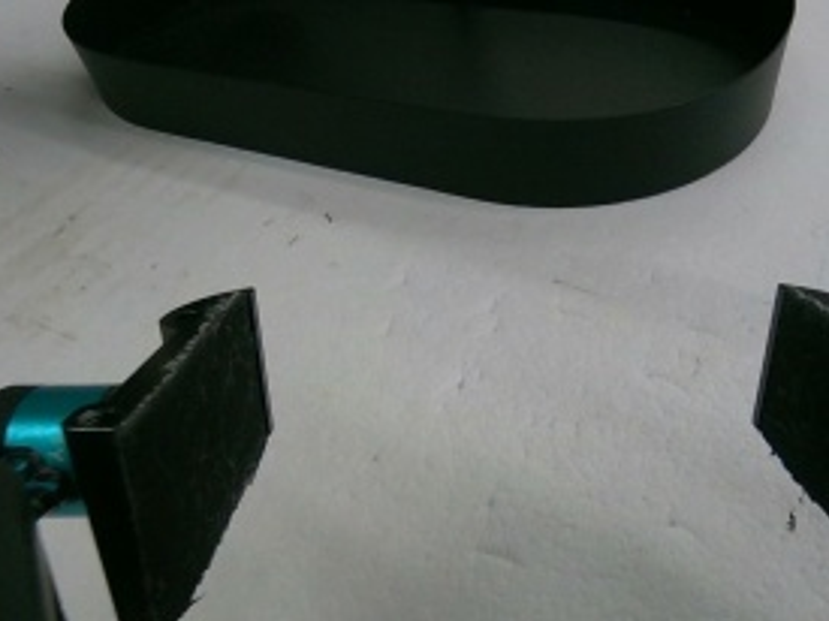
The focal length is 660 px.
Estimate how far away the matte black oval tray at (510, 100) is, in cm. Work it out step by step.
Real size ~ 24.4 cm
Edges: (110, 102), (770, 102)
Apparent size = 770 - 110 = 660 px
Depth = focal length * real size / apparent size = 660 * 24.4 / 660 = 24.4 cm
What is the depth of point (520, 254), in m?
0.190
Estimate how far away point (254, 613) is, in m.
0.129
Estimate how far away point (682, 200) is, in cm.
19.9
